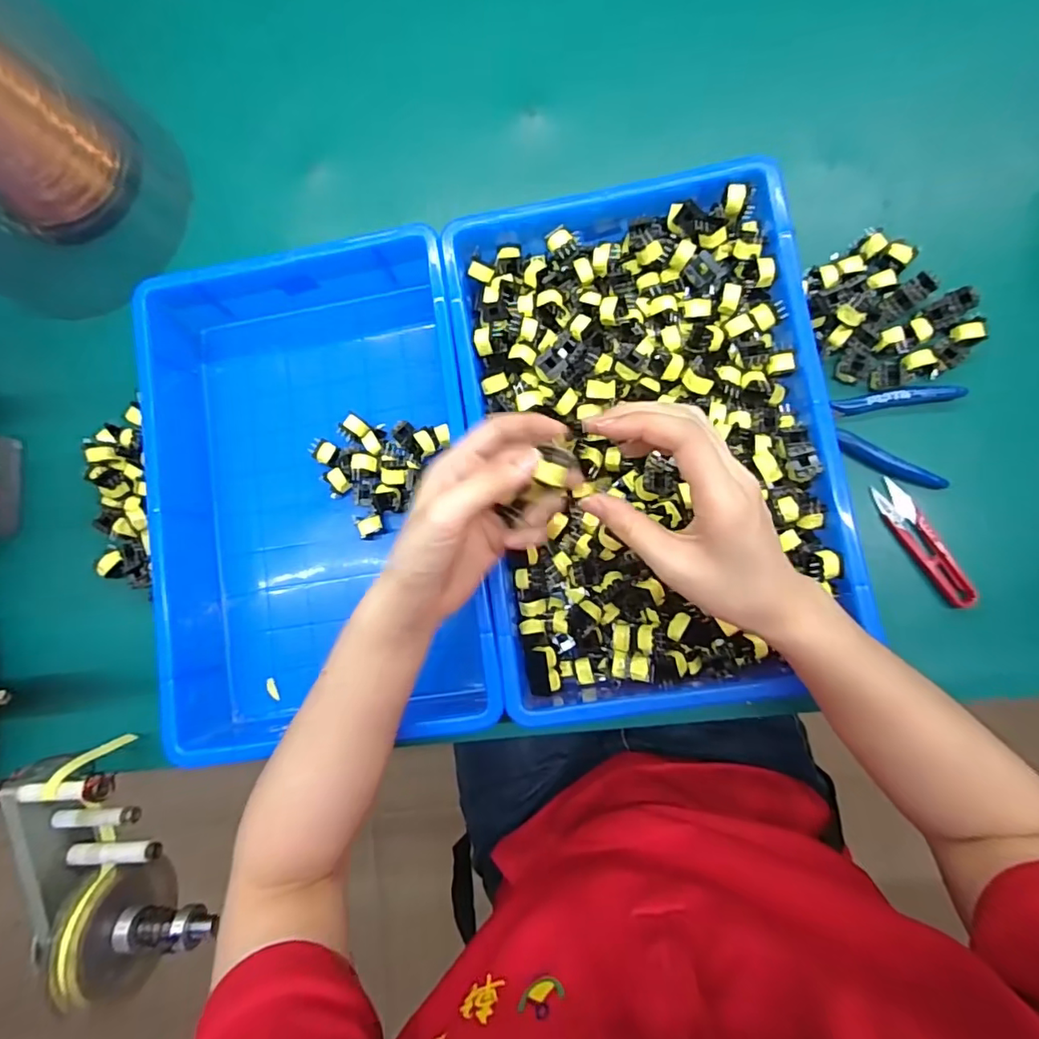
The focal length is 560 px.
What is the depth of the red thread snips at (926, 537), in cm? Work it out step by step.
Endpoints: (882, 478), (974, 606)
Physical size ≈ 11.6 cm
Size in pixels = sqrt((974 - 882)^2 + (606 - 478)^2) = 158 px
Depth = focal length * physical size / size in pixels = 560 * 11.6 / 158 = 41.1 cm
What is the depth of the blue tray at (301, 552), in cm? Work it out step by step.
Endpoints: (341, 242), (403, 739)
Physical size ≈ 39.4 cm
Size in pixels = sqrt((403 - 341)^2 + (739 - 242)^2) = 501 px
Depth = focal length * physical size / size in pixels = 560 * 39.4 / 501 = 44.0 cm
